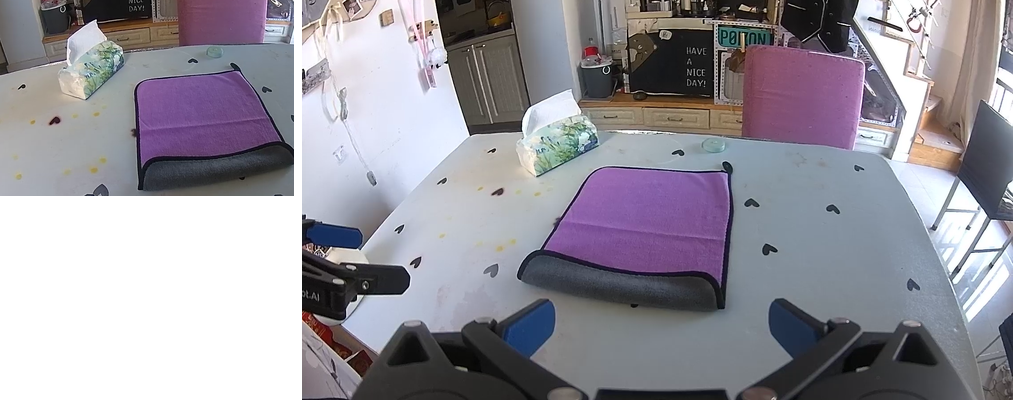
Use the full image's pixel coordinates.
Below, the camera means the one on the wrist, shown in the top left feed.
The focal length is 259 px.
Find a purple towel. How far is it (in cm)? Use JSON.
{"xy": [202, 113], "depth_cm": 55.5}
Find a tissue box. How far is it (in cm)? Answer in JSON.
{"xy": [91, 73], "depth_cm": 56.4}
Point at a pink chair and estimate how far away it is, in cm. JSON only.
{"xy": [221, 9], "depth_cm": 184.7}
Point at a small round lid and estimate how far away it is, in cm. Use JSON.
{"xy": [214, 52], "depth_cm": 73.6}
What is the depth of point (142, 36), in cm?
214.7
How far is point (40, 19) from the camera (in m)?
1.869
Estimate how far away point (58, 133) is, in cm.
51.0
